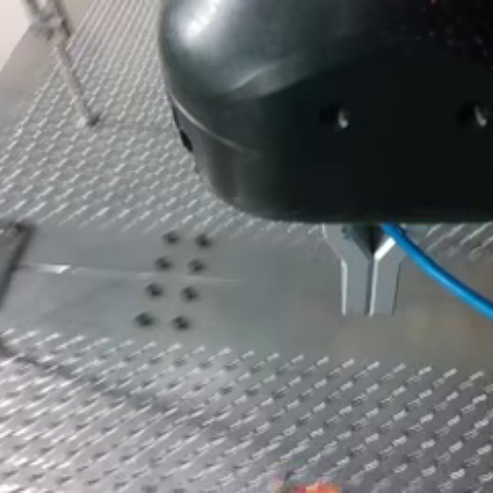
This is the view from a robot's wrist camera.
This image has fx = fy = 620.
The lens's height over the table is 43.8 cm.
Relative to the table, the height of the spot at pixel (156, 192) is 0.0 cm.
